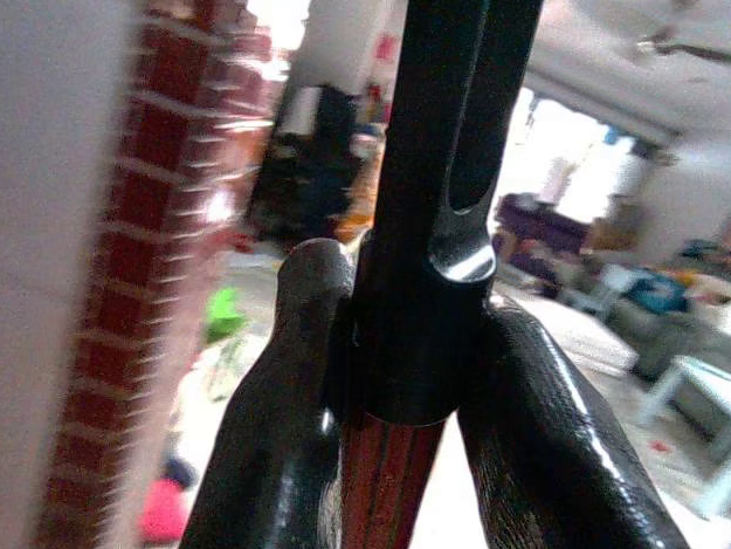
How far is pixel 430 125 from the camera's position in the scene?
61 mm

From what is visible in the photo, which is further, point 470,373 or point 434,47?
point 470,373

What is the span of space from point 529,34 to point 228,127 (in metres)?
0.388

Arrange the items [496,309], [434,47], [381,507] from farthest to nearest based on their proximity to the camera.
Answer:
[381,507]
[496,309]
[434,47]

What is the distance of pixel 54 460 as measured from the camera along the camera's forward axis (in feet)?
1.551

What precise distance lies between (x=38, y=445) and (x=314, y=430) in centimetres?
53.3

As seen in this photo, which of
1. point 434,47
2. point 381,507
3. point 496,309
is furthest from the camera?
point 381,507

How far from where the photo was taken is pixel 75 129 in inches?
14.17

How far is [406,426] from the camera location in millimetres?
86

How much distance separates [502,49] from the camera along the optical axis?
0.203 feet

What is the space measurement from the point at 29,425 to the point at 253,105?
0.375 m

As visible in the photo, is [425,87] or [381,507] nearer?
[425,87]

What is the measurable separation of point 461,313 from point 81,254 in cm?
41.3

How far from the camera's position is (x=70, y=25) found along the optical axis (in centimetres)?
33.1

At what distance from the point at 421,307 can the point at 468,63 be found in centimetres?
3.4

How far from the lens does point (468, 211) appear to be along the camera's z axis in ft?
0.227

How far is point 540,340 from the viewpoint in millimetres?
74

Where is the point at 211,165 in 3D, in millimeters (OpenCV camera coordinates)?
(-131, -92, 407)

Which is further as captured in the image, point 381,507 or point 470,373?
point 381,507

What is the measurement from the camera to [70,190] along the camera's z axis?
1.246 feet

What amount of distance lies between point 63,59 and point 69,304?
0.655 feet

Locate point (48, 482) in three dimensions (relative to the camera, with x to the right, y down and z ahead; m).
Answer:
(-0.317, 0.208, 0.483)

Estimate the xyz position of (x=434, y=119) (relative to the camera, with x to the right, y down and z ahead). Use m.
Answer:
(0.009, -0.020, 0.061)
